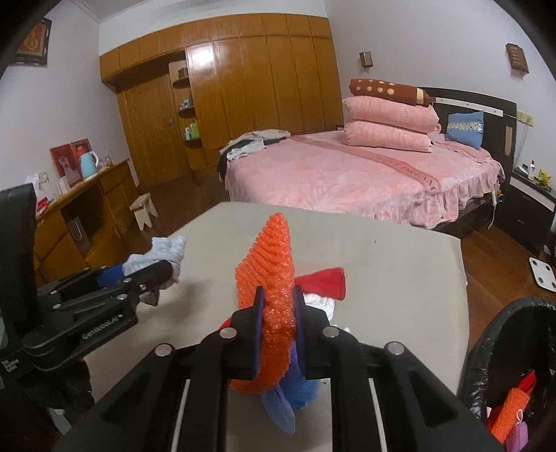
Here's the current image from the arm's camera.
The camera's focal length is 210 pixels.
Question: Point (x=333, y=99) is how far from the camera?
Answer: around 295 centimetres

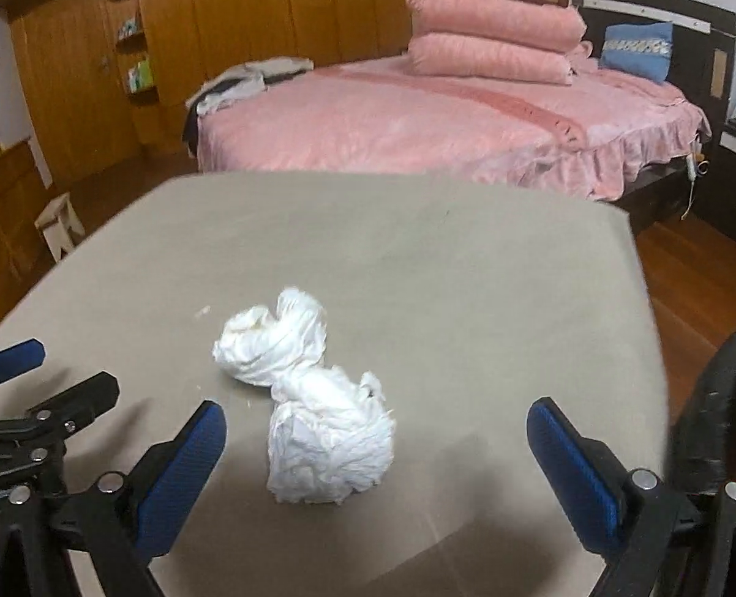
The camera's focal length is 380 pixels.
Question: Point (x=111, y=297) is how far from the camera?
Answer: around 28 centimetres

